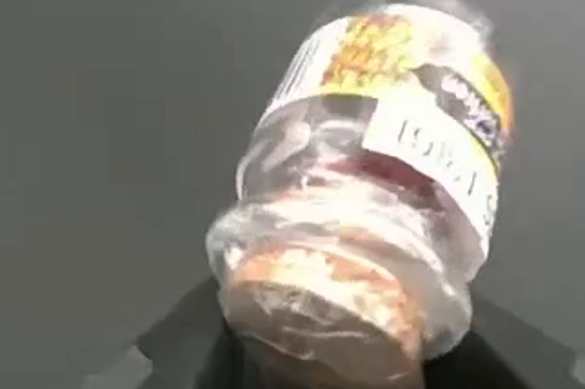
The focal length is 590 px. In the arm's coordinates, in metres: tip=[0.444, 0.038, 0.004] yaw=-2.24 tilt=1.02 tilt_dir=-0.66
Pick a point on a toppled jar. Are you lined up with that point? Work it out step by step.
Toppled jar: pixel (364, 193)
Spot straight below the gripper: (340, 294)
Gap right in the image ≈ 0.001 m
Gap up in the image ≈ 0.000 m
Image right, in the arm's axes = (cos(yaw), sin(yaw)) = (cos(-2.24), sin(-2.24)) = (-0.620, -0.784)
Image up, in the arm's axes = (-sin(yaw), cos(yaw)) = (0.784, -0.620)
Move = gap right × image right + gap up × image up = 0.001 × (-0.620, -0.784) + 0.000 × (0.784, -0.620) = (-0.001, -0.001) m
Goal = tip + move = (0.444, 0.038) + (-0.001, -0.001) = (0.443, 0.037) m
Length of the move = √((-0.001)² + (-0.001)²) = 0.001 m
Lined up (within 0.02 m)? 0.001 < 0.02, so yes
